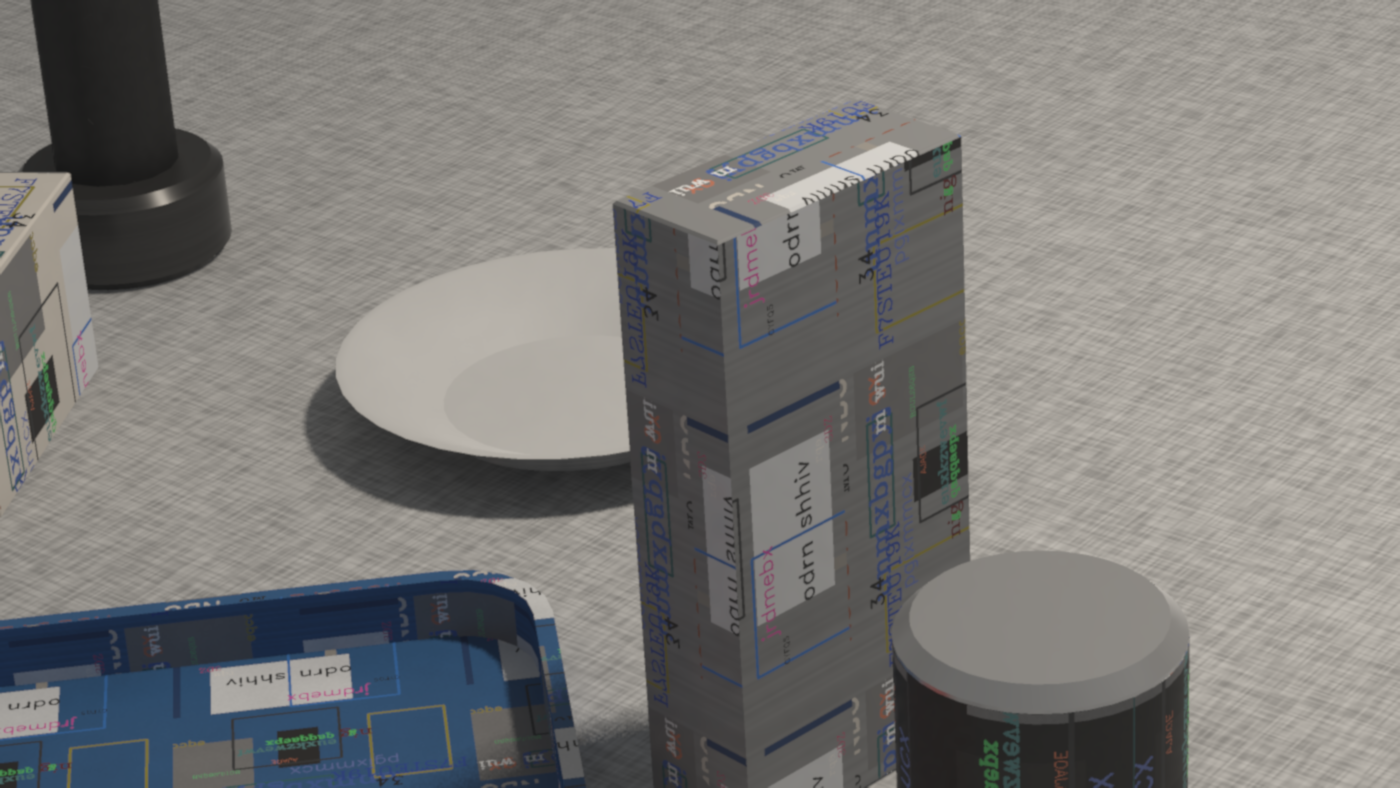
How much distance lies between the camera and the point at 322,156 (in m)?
1.35

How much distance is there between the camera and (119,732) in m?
0.99

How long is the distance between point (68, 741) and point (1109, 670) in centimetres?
34.6

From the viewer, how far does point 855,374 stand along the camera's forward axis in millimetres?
892

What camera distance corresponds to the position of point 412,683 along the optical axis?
1001mm

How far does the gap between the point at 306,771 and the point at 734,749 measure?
0.421 feet

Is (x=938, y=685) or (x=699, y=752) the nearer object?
(x=938, y=685)

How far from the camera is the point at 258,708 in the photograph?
99.4cm

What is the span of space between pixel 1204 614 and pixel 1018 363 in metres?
0.17

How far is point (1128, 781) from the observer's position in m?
0.77

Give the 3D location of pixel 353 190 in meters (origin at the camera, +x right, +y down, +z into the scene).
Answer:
(-0.130, -0.076, 1.322)

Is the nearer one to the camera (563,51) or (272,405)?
(272,405)

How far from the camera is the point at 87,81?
1.23 meters

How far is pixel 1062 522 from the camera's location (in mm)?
1070

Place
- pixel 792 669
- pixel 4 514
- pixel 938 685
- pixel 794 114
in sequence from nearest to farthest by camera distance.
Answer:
pixel 938 685
pixel 792 669
pixel 4 514
pixel 794 114

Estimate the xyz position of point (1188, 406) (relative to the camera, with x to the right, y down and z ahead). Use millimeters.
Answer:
(157, 4, 1133)

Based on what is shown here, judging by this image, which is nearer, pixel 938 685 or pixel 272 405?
pixel 938 685

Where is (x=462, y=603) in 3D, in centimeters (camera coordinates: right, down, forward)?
(-6.8, 6.0, 101.8)

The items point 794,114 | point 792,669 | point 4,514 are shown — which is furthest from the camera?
point 794,114

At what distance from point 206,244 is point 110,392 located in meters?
0.10

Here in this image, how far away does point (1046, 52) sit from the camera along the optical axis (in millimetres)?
1408

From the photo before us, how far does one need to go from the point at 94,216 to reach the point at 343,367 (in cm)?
14.6

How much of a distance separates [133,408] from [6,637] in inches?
7.05
